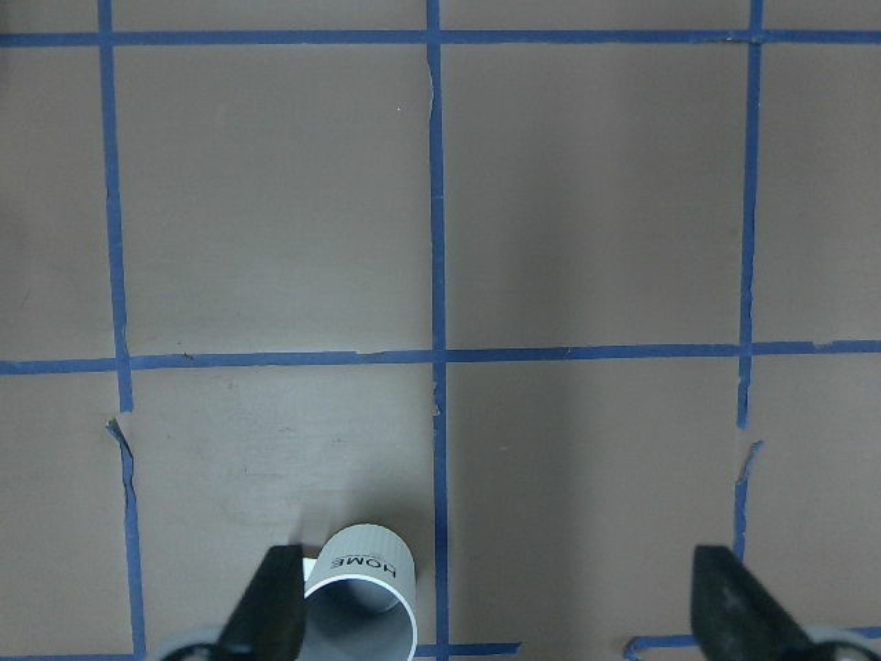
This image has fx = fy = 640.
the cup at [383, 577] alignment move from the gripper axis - Left 5.4 centimeters / down 13.4 centimeters
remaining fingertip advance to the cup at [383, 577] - 25.5 centimeters
